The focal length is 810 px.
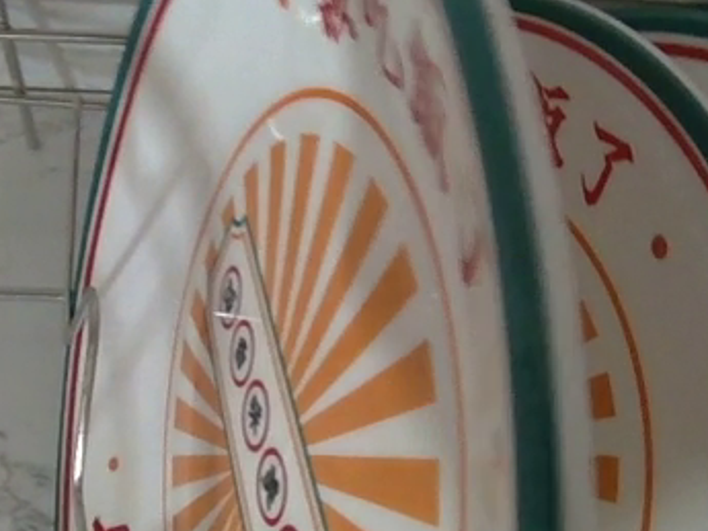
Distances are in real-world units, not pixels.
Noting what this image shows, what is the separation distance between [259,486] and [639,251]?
76 mm

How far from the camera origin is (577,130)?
127 millimetres

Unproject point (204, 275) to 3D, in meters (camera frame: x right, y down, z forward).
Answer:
(-0.034, 0.002, 0.178)

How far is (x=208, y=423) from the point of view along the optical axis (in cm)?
17.1

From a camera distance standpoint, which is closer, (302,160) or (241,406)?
(302,160)

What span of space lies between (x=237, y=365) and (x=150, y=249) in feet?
0.183

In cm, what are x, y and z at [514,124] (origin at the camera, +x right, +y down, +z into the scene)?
(1.1, -1.0, 5.8)

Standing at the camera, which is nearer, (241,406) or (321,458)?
(321,458)

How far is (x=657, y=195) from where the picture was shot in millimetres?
114

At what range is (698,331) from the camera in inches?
4.21

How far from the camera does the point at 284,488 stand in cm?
13.5

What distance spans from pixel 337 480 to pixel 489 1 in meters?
0.076

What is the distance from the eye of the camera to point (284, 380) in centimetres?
13.8

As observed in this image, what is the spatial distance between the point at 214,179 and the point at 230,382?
4.4 centimetres

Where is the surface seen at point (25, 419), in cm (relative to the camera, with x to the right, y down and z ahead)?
(-9.9, 4.6, 23.3)

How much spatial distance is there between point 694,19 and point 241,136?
0.083m

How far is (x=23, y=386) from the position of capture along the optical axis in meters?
0.236

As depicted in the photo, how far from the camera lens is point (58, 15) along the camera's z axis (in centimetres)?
22.6

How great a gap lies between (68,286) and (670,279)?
0.607 feet

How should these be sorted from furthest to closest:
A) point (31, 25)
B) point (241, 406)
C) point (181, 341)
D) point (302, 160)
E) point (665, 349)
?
1. point (31, 25)
2. point (181, 341)
3. point (241, 406)
4. point (302, 160)
5. point (665, 349)

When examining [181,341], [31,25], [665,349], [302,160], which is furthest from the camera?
[31,25]

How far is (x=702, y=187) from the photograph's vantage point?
10.6 centimetres

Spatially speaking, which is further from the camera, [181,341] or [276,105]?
[181,341]
